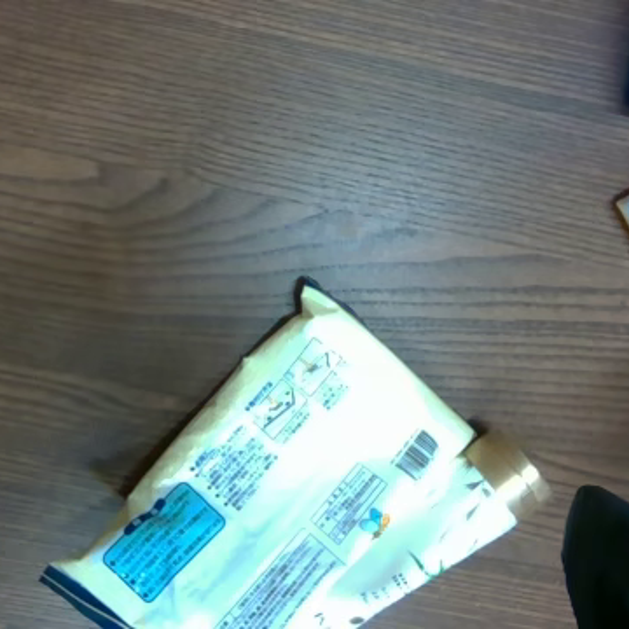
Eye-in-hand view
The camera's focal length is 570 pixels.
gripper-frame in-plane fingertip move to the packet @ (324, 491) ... Right 36 mm, down 150 mm.
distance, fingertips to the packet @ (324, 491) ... 225 mm.
